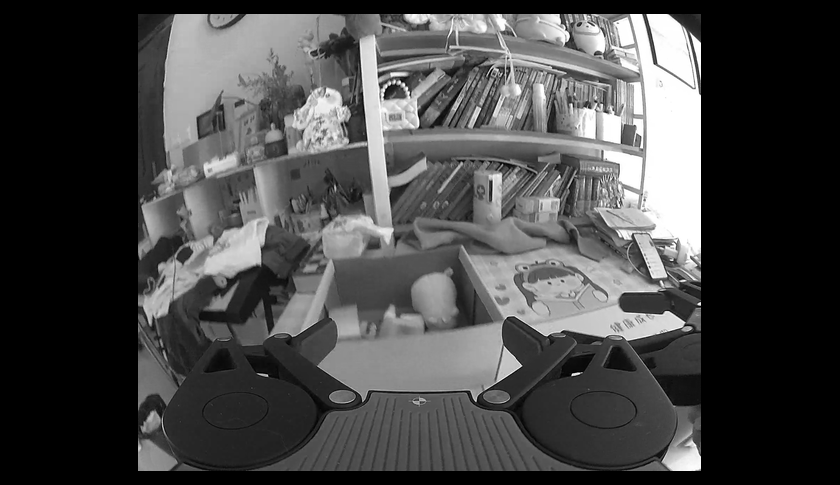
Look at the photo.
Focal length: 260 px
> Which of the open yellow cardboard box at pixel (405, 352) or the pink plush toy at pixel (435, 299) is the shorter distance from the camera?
Going with the open yellow cardboard box.
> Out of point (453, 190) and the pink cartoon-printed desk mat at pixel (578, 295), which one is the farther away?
I think point (453, 190).
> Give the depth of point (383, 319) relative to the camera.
About 0.424 m.
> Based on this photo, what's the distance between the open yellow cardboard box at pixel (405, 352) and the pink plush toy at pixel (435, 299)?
That's roughly 0.152 m.
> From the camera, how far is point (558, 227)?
Estimated at 0.708 m.
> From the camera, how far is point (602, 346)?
Approximately 0.074 m.
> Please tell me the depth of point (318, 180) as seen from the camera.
Depth: 0.937 m.
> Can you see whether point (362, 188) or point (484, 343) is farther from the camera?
It would be point (362, 188).
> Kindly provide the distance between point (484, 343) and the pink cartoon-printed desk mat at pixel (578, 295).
Just about 0.336 m.
